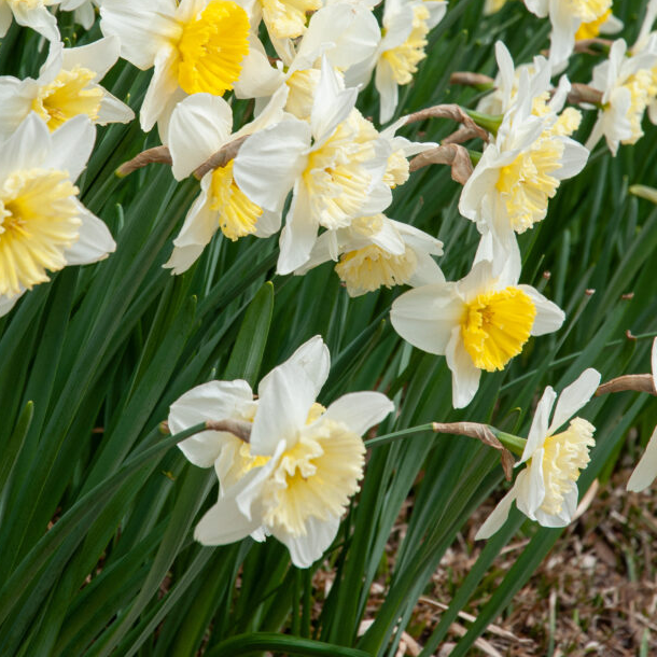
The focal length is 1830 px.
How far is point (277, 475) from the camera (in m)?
0.817
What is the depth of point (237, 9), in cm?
92.3
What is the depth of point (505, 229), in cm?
99.1
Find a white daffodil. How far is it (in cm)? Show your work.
Location: (281, 456)
Endpoints: (243, 536), (325, 347)
Span in pixels = sqrt((325 - 243)^2 + (536 - 347)^2) = 206 px
Real span ≈ 9.4 cm
Distance = focal length * real span / span in pixels = 1830 * 9.4 / 206 = 83.5 cm
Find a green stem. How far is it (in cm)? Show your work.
Location: (397, 434)
Endpoints: (365, 444), (433, 425)
Span in pixels = sqrt((433 - 365)^2 + (444 - 425)^2) = 71 px
Real span ≈ 3.5 cm
Distance = focal length * real span / span in pixels = 1830 * 3.5 / 71 = 90.2 cm
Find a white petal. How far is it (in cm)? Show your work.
Location: (197, 131)
Endpoints: (173, 176), (215, 96)
Span in pixels = sqrt((215 - 173)^2 + (176 - 96)^2) = 90 px
Real span ≈ 4.3 cm
Distance = focal length * real span / span in pixels = 1830 * 4.3 / 90 = 87.4 cm
